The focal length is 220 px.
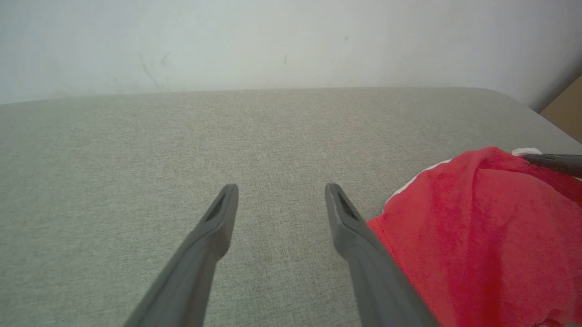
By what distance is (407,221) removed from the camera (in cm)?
18.2

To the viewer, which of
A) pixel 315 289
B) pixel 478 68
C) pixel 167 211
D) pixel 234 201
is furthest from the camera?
pixel 478 68

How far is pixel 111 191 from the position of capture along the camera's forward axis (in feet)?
0.625

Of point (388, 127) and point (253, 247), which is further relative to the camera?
point (388, 127)

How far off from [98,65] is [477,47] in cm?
84.9

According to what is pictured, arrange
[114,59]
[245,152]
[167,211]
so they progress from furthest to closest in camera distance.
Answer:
[114,59], [245,152], [167,211]

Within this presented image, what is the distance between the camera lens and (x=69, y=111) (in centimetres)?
27.2

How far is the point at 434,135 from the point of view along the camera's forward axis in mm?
306

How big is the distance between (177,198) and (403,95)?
401 mm

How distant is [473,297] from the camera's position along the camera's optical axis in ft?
0.484

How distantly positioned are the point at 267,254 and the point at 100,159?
7.47 inches

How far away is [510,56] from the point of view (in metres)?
0.597

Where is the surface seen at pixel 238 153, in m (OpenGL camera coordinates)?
(-0.055, 0.022, -0.237)

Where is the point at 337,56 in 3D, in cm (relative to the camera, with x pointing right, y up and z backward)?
(10.2, 25.6, -48.0)

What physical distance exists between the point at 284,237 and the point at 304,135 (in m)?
0.138

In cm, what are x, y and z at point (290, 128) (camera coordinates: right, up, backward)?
(0.0, 5.8, -28.0)

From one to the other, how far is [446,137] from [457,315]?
9.73 inches

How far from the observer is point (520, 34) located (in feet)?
1.798

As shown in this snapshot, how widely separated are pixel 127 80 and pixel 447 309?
0.563 metres

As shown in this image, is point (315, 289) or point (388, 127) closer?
point (315, 289)

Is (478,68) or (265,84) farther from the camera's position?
(478,68)

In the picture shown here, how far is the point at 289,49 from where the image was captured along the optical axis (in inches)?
17.54

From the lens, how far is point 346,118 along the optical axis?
0.312m
